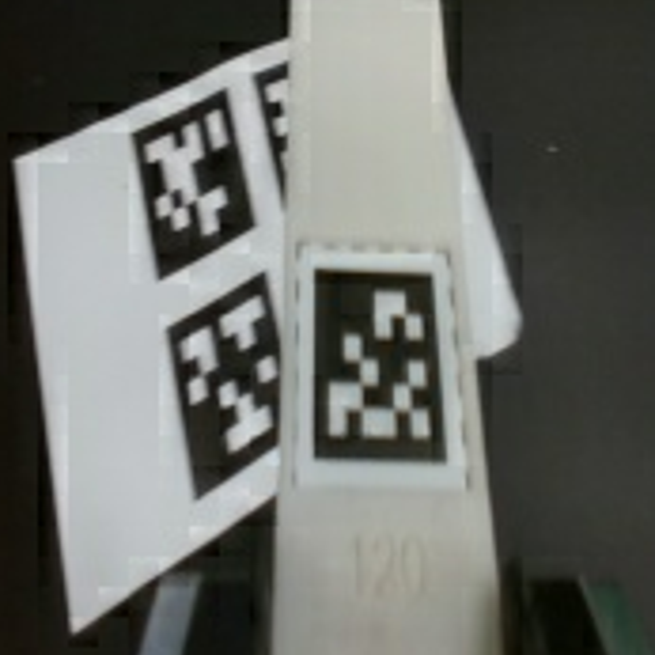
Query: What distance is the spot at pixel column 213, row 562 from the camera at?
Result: Around 25.1 centimetres
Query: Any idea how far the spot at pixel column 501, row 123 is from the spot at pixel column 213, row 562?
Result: Around 19.3 centimetres
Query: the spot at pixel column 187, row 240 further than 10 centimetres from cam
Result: Yes
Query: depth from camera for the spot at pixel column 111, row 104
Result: Around 29.8 centimetres
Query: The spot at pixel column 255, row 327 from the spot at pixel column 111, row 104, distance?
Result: Around 9.8 centimetres
